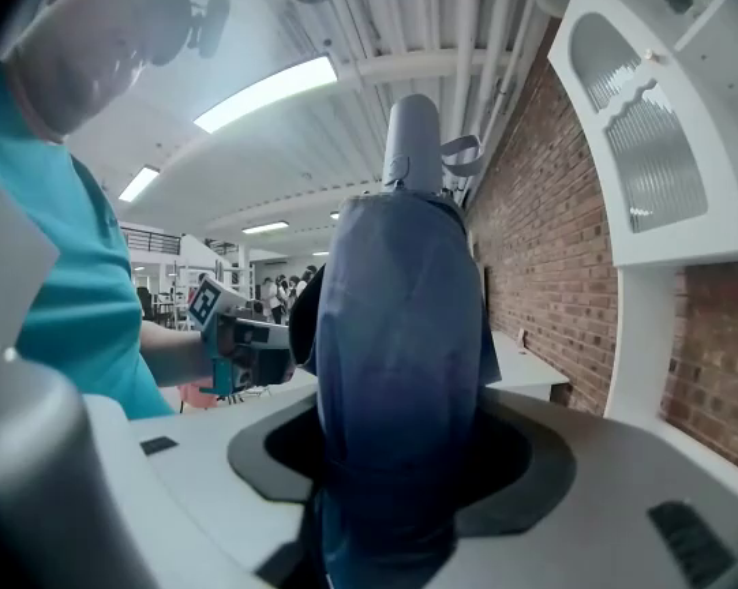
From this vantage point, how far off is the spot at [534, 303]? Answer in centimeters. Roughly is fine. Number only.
115
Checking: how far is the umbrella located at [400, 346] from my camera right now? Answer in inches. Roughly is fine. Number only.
3
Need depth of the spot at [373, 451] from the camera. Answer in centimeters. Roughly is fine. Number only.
8
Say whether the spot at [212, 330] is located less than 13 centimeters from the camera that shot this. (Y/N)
N
